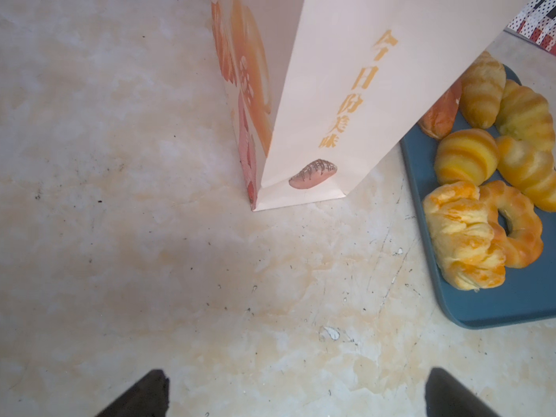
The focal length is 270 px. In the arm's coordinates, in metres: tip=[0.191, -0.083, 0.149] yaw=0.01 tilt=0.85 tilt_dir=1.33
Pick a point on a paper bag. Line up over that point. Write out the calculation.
Paper bag: pixel (336, 71)
Spot straight below the gripper: (247, 357)
Error right in the image ≈ 0.019 m
Error up in the image ≈ 0.132 m
Image right, in the arm's axes = (cos(yaw), sin(yaw)) = (cos(0.01), sin(0.01)) = (1.000, 0.010)
Image up, in the arm's axes = (-sin(yaw), cos(yaw)) = (-0.010, 1.000)
Move = error right × image right + error up × image up = 0.019 × (1.000, 0.010) + 0.132 × (-0.010, 1.000) = (0.018, 0.132) m
New position = tip + move = (0.191, -0.083) + (0.018, 0.132) = (0.209, 0.049) m
Length of the move = √(0.018² + 0.132²) = 0.133 m
Lined up before moving (within 0.02 m)? 0.133 ≥ 0.02, so no
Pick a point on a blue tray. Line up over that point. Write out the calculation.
Blue tray: pixel (549, 289)
Spot straight below the gripper: (247, 357)
Error right in the image ≈ 0.384 m
Error up in the image ≈ 0.065 m
Image right, in the arm's axes = (cos(yaw), sin(yaw)) = (cos(0.01), sin(0.01)) = (1.000, 0.010)
Image up, in the arm's axes = (-sin(yaw), cos(yaw)) = (-0.010, 1.000)
Move = error right × image right + error up × image up = 0.384 × (1.000, 0.010) + 0.065 × (-0.010, 1.000) = (0.383, 0.069) m
New position = tip + move = (0.191, -0.083) + (0.383, 0.069) = (0.574, -0.014) m
Length of the move = √(0.383² + 0.069²) = 0.389 m
Lined up before moving (within 0.02 m)? 0.389 ≥ 0.02, so no
